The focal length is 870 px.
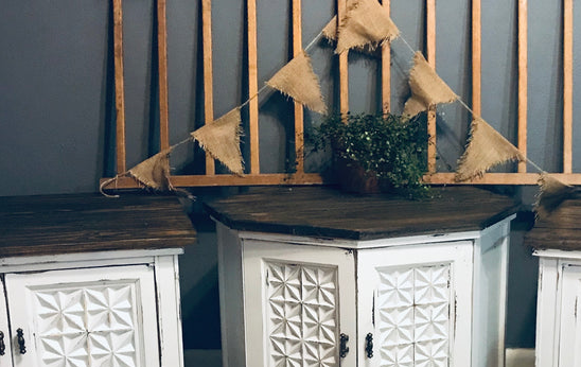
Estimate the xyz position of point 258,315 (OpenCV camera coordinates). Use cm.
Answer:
(-8, 32, 212)

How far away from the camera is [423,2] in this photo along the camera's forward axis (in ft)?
8.22

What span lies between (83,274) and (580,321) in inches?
45.1

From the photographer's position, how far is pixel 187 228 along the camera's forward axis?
207 cm

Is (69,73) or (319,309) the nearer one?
(319,309)

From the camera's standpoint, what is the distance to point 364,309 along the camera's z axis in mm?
1985

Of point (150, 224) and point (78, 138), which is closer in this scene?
point (150, 224)

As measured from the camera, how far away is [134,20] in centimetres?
263

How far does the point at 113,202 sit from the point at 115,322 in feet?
1.55

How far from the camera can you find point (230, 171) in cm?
261

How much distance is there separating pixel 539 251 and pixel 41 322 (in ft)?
3.76

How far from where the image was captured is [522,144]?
2456 millimetres

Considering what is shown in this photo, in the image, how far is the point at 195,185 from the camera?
101 inches

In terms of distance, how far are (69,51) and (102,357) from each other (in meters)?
1.01

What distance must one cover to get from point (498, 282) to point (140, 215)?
93 cm

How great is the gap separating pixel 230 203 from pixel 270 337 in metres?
0.38

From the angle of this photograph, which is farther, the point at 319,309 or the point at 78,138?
the point at 78,138

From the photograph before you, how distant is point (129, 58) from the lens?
2645mm

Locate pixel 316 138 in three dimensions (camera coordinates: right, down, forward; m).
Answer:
(0.08, -0.13, 2.52)

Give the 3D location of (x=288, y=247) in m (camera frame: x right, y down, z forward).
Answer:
(0.00, 0.15, 2.04)

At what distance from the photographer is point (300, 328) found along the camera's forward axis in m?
2.08
